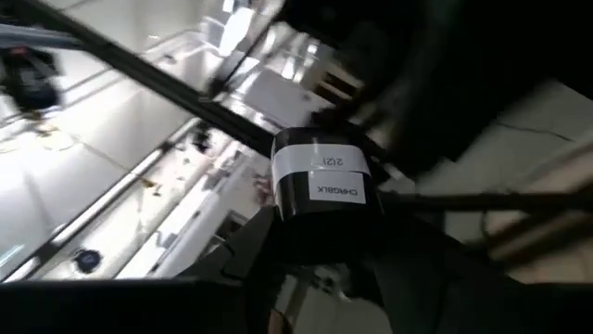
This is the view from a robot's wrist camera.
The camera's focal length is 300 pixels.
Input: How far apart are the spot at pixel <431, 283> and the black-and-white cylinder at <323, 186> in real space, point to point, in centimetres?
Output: 4.3 cm
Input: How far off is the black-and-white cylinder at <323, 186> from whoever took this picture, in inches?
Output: 3.8 in
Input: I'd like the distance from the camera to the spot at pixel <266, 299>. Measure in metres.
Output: 0.077 m
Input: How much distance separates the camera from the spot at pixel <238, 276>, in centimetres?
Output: 6.0 cm
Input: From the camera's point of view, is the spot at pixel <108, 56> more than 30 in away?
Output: no
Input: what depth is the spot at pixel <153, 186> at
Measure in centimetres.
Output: 363.9 cm
